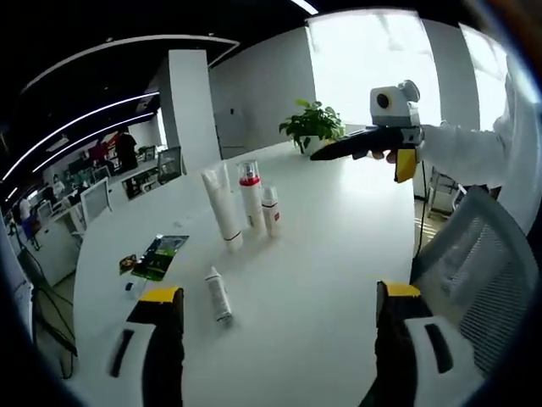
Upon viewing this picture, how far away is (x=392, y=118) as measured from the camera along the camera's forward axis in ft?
0.64

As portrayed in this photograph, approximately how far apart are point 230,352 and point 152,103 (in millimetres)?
5968

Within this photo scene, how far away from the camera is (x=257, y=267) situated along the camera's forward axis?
12.70 inches

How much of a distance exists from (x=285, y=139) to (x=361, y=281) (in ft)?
9.09

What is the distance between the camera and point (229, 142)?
344.0 centimetres

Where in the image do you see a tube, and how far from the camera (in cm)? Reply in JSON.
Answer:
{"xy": [218, 294], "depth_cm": 24.2}

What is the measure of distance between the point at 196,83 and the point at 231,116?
1028mm

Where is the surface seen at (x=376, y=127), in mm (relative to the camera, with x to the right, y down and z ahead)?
(161, -120, 230)

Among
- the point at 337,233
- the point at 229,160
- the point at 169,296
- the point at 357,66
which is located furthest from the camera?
the point at 357,66

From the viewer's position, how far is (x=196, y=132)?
2.53m

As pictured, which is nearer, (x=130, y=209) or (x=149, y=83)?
(x=130, y=209)

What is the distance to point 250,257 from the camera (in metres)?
0.35

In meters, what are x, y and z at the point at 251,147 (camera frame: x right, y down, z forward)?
(-0.434, -1.063, 3.233)

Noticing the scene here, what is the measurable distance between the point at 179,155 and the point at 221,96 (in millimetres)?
2040

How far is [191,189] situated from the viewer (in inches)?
30.46

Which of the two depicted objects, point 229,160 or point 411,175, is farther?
point 229,160

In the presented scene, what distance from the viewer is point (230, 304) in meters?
0.25

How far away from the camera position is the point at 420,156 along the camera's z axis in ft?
0.66
